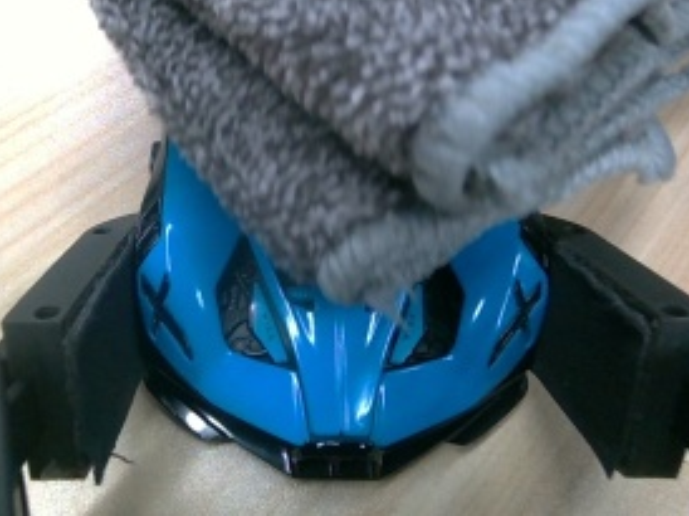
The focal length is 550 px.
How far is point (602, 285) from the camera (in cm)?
7.0
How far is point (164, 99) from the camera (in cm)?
8.3
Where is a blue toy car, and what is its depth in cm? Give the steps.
Pixel: (340, 383)
Edge pixels: (135, 286), (523, 375)
Span in pixels = sqrt((523 - 135)**2 + (375 - 286)**2) = 398 px
Real span ~ 5.9 cm
Depth = focal length * real span / span in pixels = 550 * 5.9 / 398 = 8.2 cm
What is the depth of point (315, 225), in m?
0.07
